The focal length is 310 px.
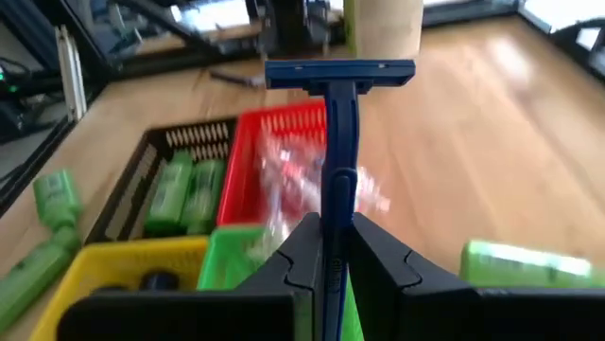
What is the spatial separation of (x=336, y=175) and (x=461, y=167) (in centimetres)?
26.9

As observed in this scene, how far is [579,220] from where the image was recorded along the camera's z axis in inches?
9.75

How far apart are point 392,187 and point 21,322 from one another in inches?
13.93

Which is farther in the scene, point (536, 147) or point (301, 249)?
point (536, 147)

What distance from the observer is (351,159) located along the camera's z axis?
0.077 meters

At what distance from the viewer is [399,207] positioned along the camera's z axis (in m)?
0.284

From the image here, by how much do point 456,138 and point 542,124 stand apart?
92mm

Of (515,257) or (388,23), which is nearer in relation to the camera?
(515,257)

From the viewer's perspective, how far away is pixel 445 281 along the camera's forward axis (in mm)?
60

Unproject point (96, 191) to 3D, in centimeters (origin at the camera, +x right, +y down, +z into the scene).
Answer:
(-25.5, 2.5, 36.3)

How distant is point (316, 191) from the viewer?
0.225m

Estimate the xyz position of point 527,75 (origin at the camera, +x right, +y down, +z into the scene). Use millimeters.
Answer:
(281, -122, 388)

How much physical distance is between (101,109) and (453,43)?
1.885 feet

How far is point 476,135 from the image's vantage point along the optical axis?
331mm

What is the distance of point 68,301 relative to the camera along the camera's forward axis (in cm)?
21.6

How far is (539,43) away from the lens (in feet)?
1.418

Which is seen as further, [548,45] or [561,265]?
[548,45]

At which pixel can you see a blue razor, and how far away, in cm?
(339, 114), 8.1 cm
